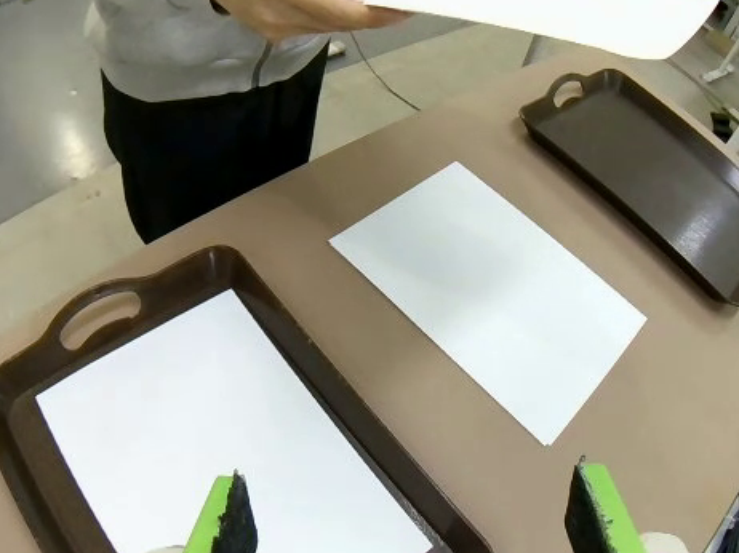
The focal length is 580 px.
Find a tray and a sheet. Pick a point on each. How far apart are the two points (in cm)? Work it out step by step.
Tray: pixel (615, 135), depth ~ 78.6 cm
Sheet: pixel (522, 315), depth ~ 58.6 cm
Gap in the image plane ~ 32.8 cm
Depth gap = 78.6 - 58.6 = 20.0 cm
Straight-line distance = sqrt(gap in the image plane**2 + depth gap**2) = sqrt(32.8**2 + 20.0**2) = 38.4 cm
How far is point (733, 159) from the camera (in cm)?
80.9
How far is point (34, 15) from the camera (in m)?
2.184
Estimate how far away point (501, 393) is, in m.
0.533
